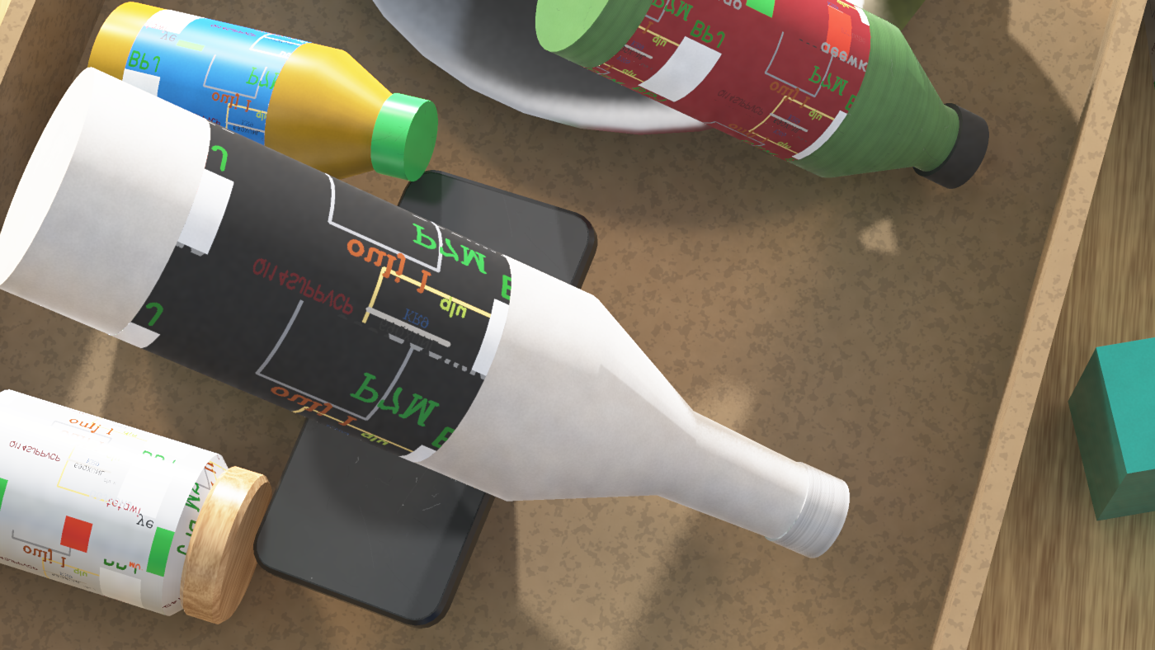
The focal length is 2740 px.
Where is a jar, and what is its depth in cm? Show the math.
Location: (125, 511)
Endpoints: (93, 592), (143, 430)
Apparent size = √((143 - 93)² + (592 - 430)²) = 170 px
True size ≈ 6.0 cm
Depth = focal length · true size / apparent size = 2740 · 6.0 / 170 = 96.7 cm
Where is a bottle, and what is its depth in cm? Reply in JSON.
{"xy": [778, 79], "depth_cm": 97.3}
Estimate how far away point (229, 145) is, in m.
0.867
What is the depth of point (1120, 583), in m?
1.012
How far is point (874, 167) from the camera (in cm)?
101.4
